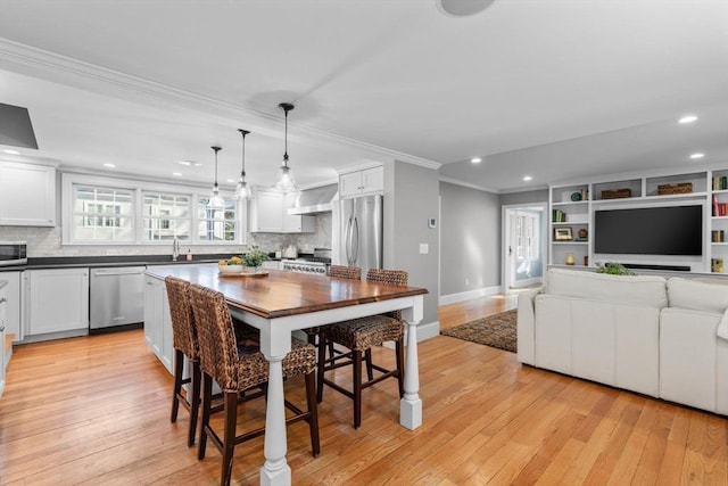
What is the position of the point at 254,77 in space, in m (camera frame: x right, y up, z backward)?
(-0.73, 1.09, -2.29)

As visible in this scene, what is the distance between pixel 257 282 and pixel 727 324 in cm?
331

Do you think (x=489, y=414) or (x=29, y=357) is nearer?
(x=489, y=414)

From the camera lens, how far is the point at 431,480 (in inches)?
71.2

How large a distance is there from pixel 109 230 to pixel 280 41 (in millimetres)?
4934

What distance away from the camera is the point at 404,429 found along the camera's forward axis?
2.29 meters

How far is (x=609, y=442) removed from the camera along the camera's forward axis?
7.07 ft

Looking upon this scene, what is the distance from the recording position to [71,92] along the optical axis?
250cm

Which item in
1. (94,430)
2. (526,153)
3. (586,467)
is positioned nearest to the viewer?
(586,467)

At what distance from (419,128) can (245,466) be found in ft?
9.60

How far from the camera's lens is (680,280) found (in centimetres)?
265

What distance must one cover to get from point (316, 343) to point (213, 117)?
216 centimetres

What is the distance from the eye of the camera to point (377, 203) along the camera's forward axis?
4.29 m

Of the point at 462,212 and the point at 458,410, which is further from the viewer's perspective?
the point at 462,212

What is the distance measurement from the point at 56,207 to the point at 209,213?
2099mm

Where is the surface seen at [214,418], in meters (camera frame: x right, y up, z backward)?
(-1.07, -1.25, -2.47)

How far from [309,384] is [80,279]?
13.5 feet

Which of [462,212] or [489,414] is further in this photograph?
[462,212]

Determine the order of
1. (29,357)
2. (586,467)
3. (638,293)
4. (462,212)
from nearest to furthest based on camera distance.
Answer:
(586,467)
(638,293)
(29,357)
(462,212)

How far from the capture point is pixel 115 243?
524 centimetres

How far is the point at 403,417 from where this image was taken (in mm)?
2330

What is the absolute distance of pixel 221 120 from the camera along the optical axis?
2816 millimetres

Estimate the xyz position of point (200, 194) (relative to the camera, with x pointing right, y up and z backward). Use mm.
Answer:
(-2875, 861, -6086)
